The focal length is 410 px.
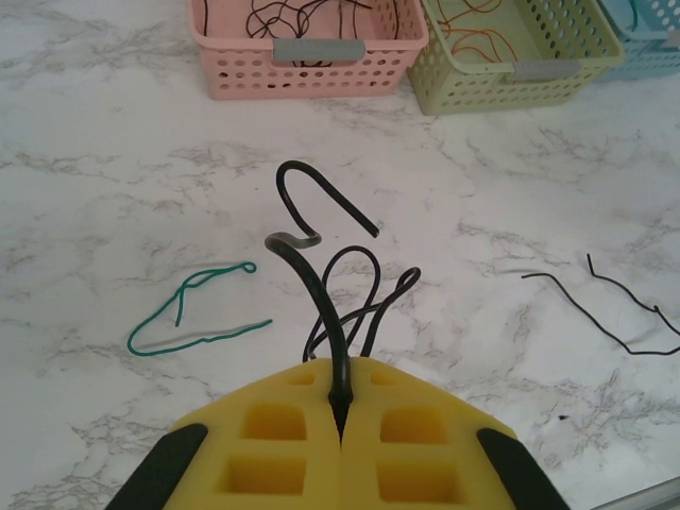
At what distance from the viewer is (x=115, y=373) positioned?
1.004ft

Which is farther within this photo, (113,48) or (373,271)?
(113,48)

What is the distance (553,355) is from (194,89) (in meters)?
0.43

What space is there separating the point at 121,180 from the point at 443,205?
0.986 ft

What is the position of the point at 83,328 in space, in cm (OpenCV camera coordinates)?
(-19.4, 5.7, 31.2)

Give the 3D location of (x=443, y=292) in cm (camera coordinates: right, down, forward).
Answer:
(9.7, 3.6, 38.2)

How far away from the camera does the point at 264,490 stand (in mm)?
63

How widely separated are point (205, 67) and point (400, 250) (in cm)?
23.7

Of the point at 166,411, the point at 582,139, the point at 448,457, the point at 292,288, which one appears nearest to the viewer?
the point at 448,457

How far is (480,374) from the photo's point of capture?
14.25 inches

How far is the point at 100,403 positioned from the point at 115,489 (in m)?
0.06

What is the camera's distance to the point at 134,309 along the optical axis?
12.77 inches

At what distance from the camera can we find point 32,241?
327 millimetres

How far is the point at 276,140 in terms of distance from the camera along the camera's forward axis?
403mm

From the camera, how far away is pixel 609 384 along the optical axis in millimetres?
383

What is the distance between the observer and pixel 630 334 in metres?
0.41

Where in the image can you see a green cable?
(181,305)

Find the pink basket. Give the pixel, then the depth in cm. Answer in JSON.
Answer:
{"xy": [320, 71], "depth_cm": 38.7}

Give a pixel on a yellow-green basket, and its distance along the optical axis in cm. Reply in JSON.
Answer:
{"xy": [579, 64], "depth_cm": 40.5}

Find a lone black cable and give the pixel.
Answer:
(630, 352)

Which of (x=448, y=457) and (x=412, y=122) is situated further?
(x=412, y=122)
